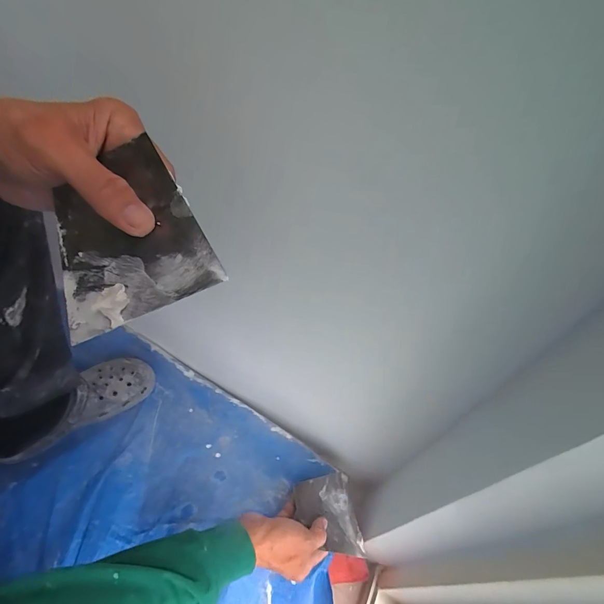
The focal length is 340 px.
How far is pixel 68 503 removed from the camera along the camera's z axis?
0.513 m

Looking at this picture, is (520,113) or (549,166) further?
(549,166)

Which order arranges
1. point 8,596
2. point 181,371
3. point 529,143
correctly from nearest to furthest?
point 529,143, point 8,596, point 181,371

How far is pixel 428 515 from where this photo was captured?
32.9 centimetres

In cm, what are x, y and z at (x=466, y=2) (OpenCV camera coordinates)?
(5.3, -9.6, 10.9)

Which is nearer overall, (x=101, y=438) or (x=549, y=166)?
(x=549, y=166)

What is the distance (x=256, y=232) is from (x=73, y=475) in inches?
18.87

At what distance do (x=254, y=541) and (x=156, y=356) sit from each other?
41.4 cm

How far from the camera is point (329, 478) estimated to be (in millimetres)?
507

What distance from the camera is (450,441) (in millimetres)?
371

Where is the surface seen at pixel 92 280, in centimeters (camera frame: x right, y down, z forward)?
(-12.6, -1.3, 20.5)

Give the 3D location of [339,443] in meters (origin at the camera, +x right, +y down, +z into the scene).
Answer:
(0.063, 0.238, 0.573)

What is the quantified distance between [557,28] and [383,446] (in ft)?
1.692

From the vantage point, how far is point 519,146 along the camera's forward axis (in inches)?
9.81

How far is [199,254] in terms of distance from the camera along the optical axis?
0.187 metres

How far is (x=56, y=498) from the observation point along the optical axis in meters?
0.510

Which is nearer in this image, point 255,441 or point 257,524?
point 257,524

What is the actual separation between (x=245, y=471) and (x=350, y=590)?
227 millimetres

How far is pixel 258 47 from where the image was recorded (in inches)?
8.14

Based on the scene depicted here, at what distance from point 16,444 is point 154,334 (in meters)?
0.263

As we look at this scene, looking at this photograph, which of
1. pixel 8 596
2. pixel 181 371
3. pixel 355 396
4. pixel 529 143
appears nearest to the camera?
pixel 529 143

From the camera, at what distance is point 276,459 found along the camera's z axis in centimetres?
55.9

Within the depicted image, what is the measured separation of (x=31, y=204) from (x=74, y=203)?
0.117 ft
